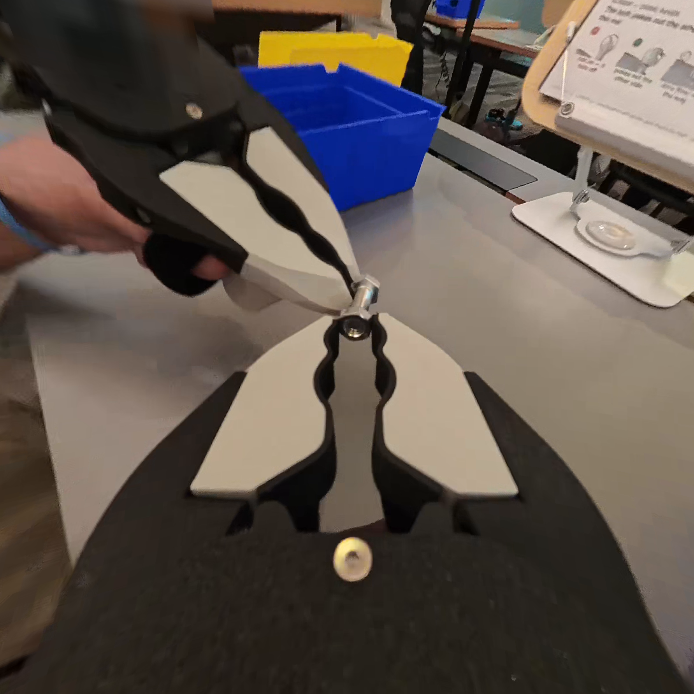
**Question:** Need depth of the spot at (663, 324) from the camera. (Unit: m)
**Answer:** 0.321 meters or so.

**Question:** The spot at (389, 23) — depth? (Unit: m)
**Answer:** It's roughly 1.108 meters from the lens.

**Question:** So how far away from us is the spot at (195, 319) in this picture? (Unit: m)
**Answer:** Estimated at 0.274 meters.

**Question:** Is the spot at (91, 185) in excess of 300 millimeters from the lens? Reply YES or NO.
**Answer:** NO.

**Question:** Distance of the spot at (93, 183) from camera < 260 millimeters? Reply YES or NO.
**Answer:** YES.

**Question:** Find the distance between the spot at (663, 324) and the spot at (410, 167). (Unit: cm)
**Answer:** Approximately 34.7 centimeters.

